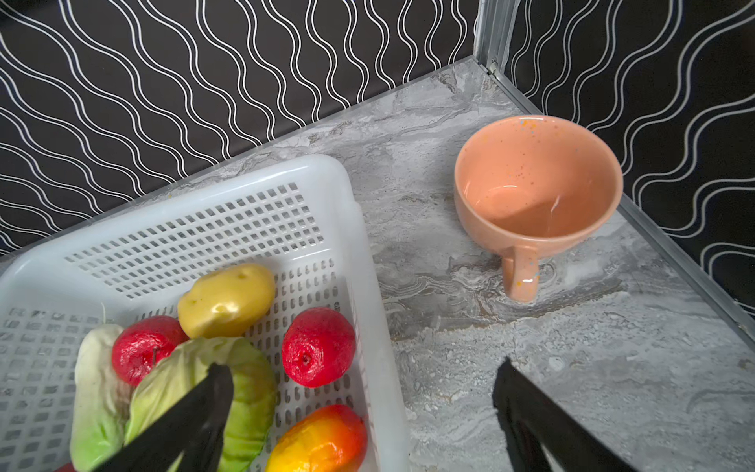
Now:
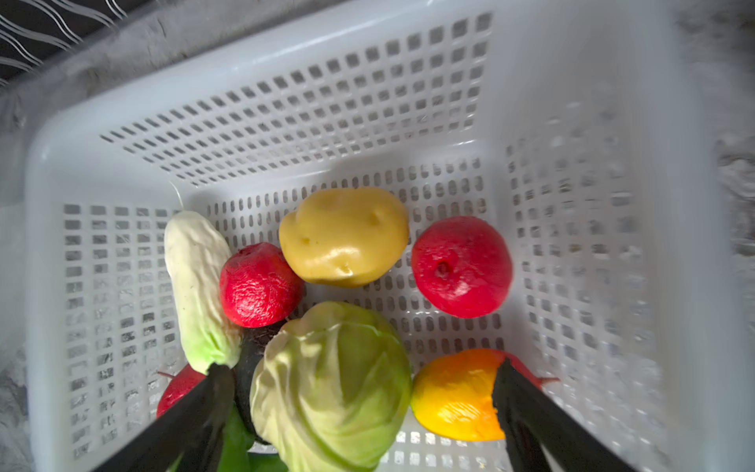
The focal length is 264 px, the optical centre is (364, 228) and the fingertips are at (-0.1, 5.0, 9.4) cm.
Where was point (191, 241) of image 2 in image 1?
[103, 345]
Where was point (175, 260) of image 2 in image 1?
[84, 362]
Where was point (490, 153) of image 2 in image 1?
[337, 256]
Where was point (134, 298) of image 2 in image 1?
out of view
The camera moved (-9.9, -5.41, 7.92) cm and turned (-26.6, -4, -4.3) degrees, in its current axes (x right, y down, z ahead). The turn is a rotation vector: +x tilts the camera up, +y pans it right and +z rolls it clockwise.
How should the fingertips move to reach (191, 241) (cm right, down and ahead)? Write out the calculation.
Same point in image 1: (103, 345)
Lens distortion: small, but non-square pixels can throw off triangulation
Depth by eye ≈ 21.5 cm
Right of the camera = (x - centre x) * depth / focal length = (191 - 364) * 21.5 / 264 = -14.1 cm
Down from the camera = (y - centre y) * depth / focal length = (241 - 228) * 21.5 / 264 = 1.1 cm
Offset = (right, down, depth) - fingertips = (-14.1, 1.1, 21.5) - (-0.1, 5.0, 9.4) = (-14.0, -3.9, 12.1) cm
Between the fingers? no
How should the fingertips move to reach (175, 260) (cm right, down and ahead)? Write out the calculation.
Same point in image 1: (84, 362)
Lens distortion: small, but non-square pixels can throw off triangulation
Depth by eye ≈ 21.3 cm
Right of the camera ≈ -15.2 cm
Down from the camera ≈ 2.4 cm
Offset = (right, down, depth) - fingertips = (-15.2, 2.4, 21.3) - (-0.1, 5.0, 9.4) = (-15.1, -2.6, 11.9) cm
Between the fingers? no
